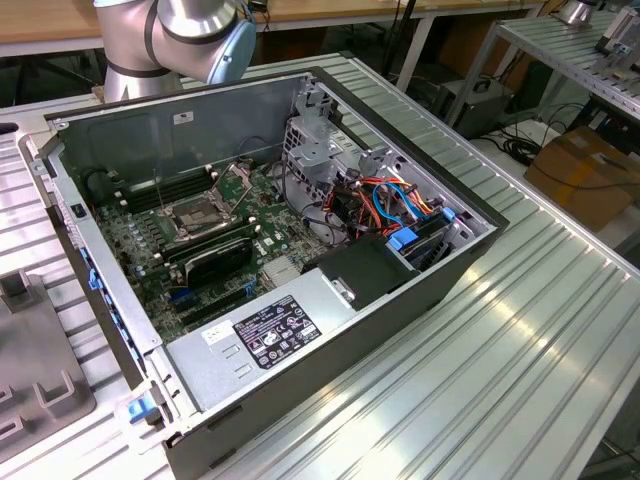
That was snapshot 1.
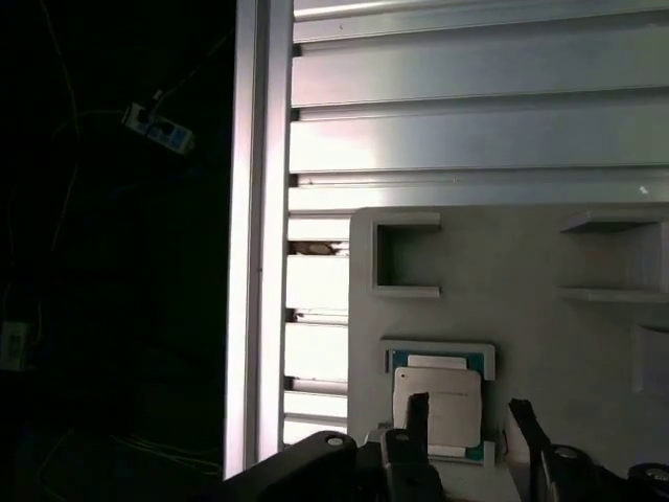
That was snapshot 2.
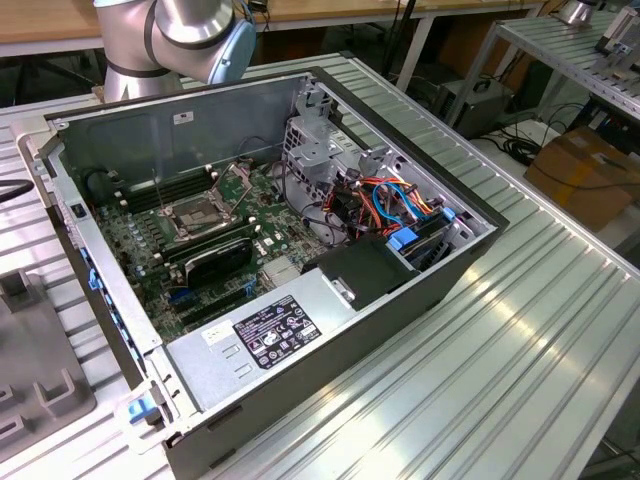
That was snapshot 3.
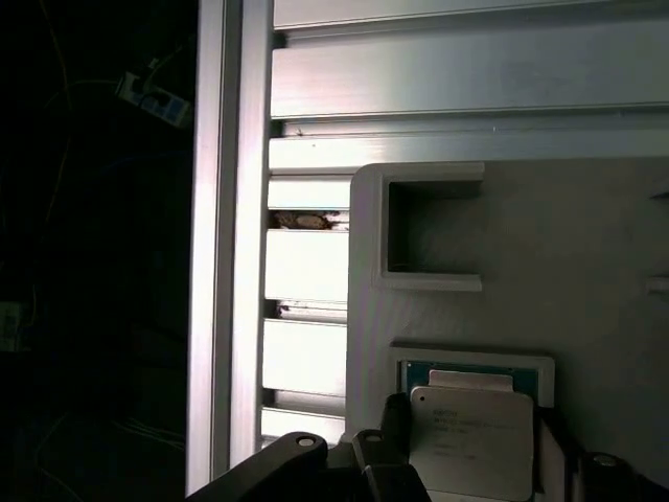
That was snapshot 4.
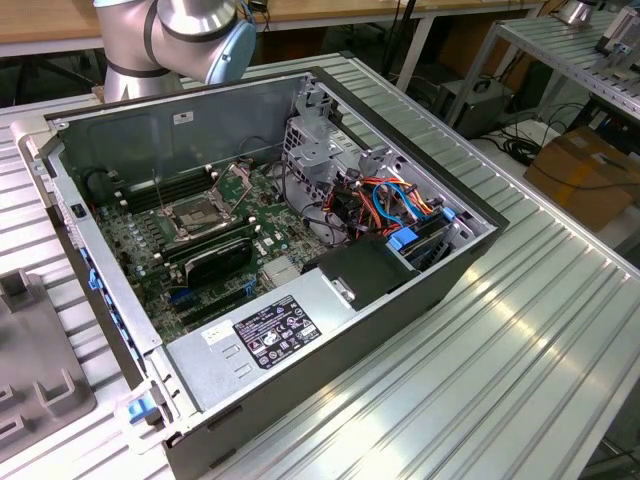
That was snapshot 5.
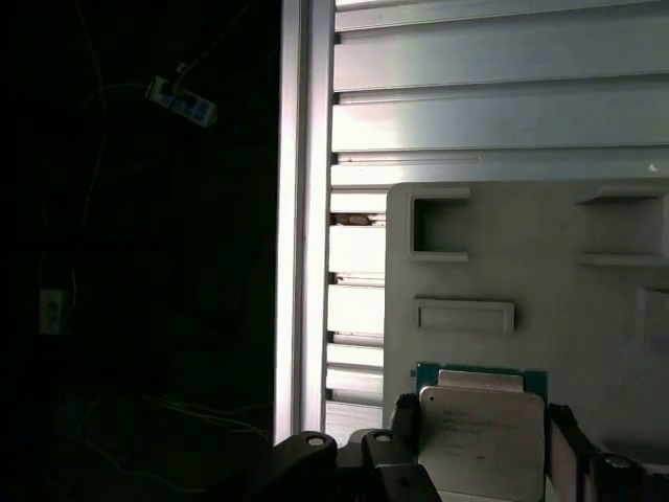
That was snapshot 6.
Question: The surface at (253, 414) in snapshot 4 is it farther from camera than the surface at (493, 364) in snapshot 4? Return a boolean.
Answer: True

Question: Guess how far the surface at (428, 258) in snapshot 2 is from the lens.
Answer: I'd estimate 22.2 centimeters.

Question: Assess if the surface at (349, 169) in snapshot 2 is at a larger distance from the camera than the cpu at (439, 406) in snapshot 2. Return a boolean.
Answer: True

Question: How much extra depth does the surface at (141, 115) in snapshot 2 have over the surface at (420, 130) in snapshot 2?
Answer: I'd say 95.4 centimeters.

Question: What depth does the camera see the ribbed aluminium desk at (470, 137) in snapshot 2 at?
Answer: Roughly 22.5 centimeters.

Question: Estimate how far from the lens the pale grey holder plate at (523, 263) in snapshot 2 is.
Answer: That's 21.2 centimeters.

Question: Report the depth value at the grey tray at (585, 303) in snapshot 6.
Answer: I'd say 23.5 centimeters.

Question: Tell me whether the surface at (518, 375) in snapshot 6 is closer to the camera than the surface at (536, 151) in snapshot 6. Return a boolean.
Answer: True

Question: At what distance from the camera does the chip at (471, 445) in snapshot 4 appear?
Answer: Approximately 15.5 centimeters.

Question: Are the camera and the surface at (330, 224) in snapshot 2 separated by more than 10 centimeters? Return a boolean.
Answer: True

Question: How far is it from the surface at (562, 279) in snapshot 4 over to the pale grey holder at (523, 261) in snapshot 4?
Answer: Around 1.5 centimeters, point to point.

